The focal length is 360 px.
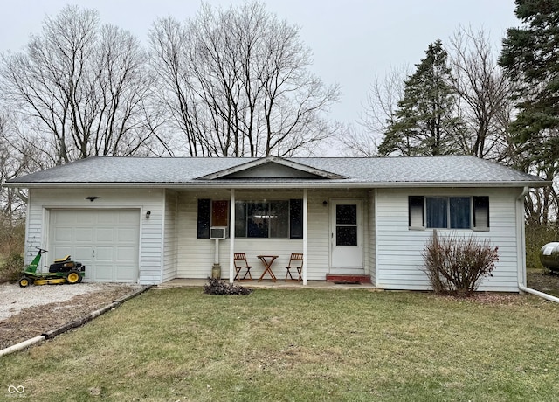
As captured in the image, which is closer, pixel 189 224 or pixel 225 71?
pixel 189 224

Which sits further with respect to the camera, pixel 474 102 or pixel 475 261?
pixel 474 102

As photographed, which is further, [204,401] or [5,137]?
[5,137]

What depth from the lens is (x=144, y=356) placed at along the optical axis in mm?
3854

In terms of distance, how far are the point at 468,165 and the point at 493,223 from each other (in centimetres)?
196

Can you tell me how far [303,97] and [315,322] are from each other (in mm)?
17407

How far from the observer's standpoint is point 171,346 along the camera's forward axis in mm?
4133

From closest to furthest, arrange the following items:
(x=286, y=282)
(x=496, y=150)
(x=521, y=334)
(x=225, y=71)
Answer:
(x=521, y=334) < (x=286, y=282) < (x=496, y=150) < (x=225, y=71)

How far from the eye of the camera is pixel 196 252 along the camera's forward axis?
9125 millimetres

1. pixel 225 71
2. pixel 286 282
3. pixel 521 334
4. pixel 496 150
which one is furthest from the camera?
pixel 225 71

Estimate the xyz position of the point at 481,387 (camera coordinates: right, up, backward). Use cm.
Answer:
(177, -163, -315)

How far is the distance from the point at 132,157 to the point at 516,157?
15.9 meters

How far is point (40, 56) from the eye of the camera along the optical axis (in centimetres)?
1916

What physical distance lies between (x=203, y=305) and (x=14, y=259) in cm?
574

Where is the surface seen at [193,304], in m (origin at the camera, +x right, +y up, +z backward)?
(-1.50, -1.80, -6.27)

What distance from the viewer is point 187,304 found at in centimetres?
627

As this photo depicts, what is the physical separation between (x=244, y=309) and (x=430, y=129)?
16.1 metres

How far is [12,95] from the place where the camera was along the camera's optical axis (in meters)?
18.8

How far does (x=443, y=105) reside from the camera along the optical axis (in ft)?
59.6

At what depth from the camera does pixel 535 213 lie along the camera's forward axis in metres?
16.1

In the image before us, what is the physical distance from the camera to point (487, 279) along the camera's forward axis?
770cm

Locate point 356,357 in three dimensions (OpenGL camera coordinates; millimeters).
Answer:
(819, -1662, -3816)

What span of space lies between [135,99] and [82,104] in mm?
2847
